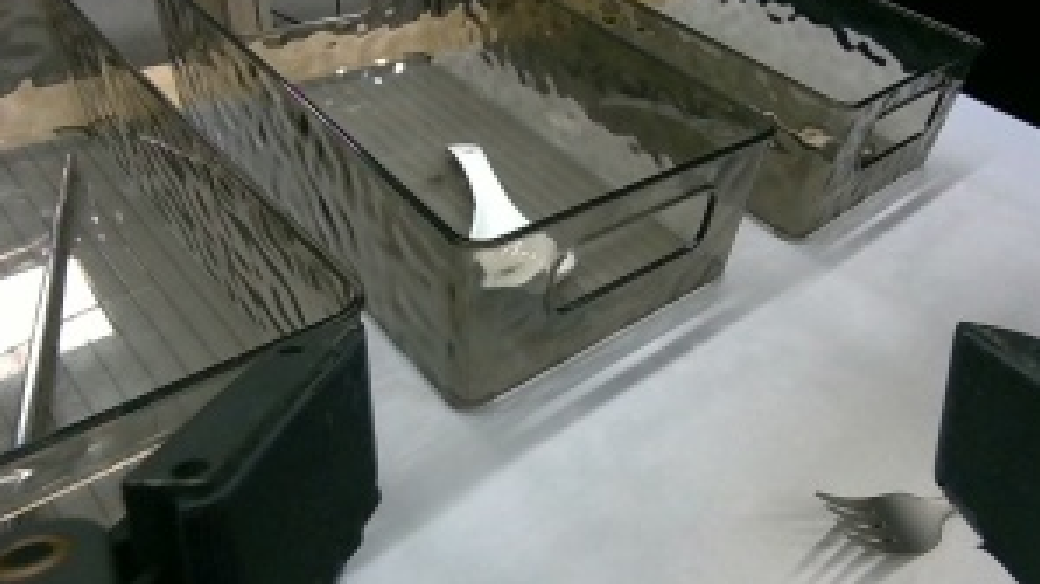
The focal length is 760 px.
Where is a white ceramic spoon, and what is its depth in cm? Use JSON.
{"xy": [520, 260], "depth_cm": 23.6}
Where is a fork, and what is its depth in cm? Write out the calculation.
Location: (891, 522)
Endpoints: (884, 550), (886, 494)
Size in pixels = √((886 − 884)² + (550 − 494)²) = 56 px
Physical size ≈ 1.9 cm
Distance = focal length × physical size ÷ size in pixels = 760 × 1.9 ÷ 56 = 25.8 cm
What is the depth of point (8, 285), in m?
0.28
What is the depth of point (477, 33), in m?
0.43
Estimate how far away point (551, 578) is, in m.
0.23
